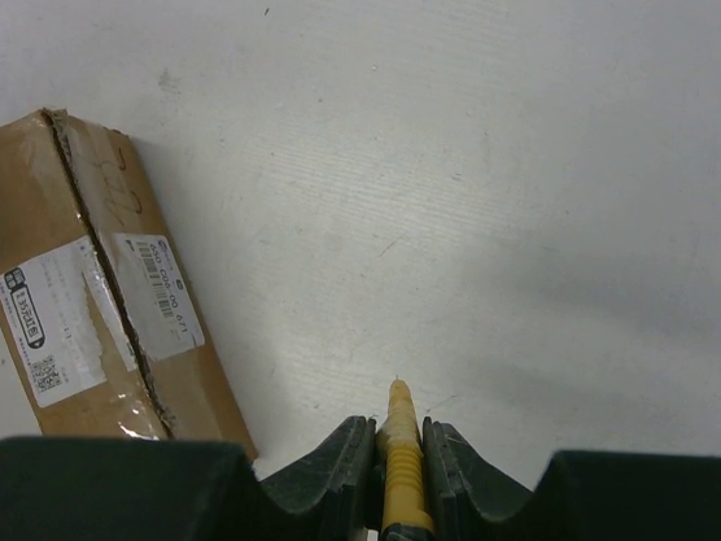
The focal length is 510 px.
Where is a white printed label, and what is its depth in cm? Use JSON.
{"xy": [42, 293], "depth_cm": 26.6}
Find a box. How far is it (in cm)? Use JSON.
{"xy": [105, 332], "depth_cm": 26.3}
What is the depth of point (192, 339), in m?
0.31
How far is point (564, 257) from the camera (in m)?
0.29
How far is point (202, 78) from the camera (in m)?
0.32
